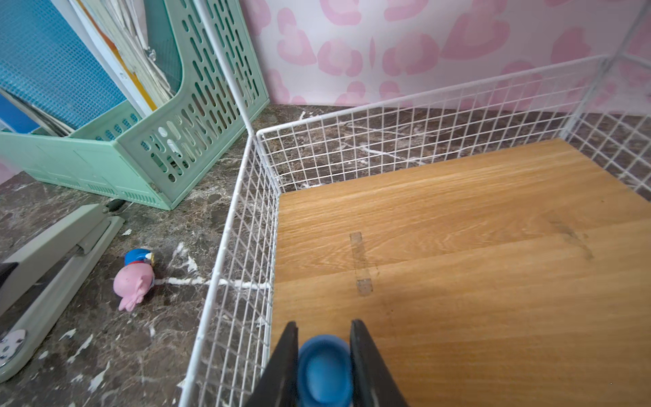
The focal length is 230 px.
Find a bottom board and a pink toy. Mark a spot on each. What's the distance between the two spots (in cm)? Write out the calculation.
Bottom board: at (496, 248), depth ≈ 16.8 cm
Pink toy: at (134, 278), depth ≈ 19.2 cm
Gap in the image plane ≈ 28.9 cm
Depth gap = 19.2 − 16.8 = 2.4 cm
Distance = √(gap in the image plane² + depth gap²) = √(28.9² + 2.4²) = 29.0 cm
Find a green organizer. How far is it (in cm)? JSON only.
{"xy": [130, 157], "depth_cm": 22.6}
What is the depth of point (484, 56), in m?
0.29
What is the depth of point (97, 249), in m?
0.24
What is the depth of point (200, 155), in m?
0.30
